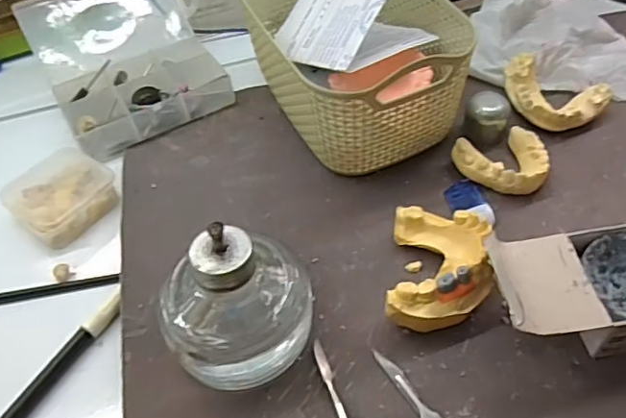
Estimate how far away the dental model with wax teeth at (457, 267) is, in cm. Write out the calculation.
Edge pixels: (421, 207), (421, 332)
True span ≈ 6.9 cm
Span in the image = 332 - 207 = 125 px
Focal length ≈ 560 px
Distance from the camera = focal length * true span / span in the image = 560 * 6.9 / 125 = 30.9 cm
